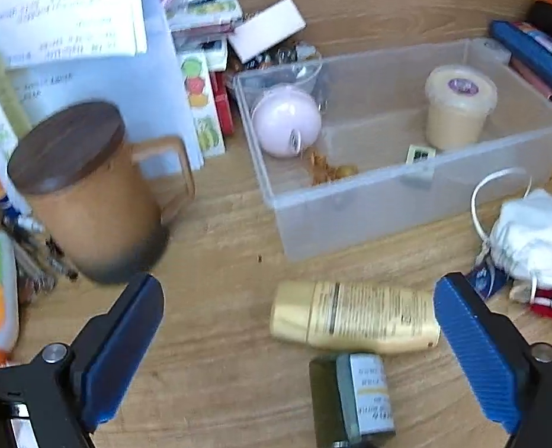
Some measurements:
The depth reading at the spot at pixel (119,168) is 20.7 cm.
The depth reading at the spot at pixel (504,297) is 22.1 cm.
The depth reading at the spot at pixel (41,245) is 29.3 cm.
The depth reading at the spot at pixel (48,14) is 18.0 cm.
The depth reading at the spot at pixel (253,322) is 23.9 cm.
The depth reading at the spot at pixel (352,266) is 25.9 cm.
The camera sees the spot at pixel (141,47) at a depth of 20.1 cm.
